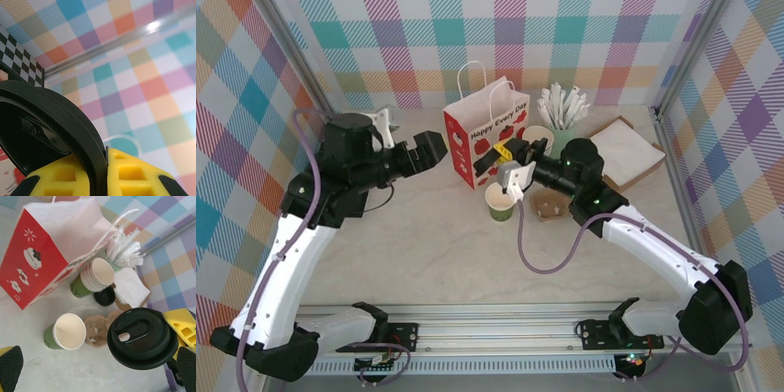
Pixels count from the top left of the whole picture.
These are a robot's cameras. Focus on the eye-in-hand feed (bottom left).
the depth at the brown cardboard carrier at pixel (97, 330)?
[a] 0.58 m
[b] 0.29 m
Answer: a
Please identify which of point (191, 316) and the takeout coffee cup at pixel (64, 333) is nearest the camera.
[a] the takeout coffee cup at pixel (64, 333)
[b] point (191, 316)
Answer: b
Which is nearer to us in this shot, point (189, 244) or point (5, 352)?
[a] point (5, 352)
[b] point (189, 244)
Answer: a
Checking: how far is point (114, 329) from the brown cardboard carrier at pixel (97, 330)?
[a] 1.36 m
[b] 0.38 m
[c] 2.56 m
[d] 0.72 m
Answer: b
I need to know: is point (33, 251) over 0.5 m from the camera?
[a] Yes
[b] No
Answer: b
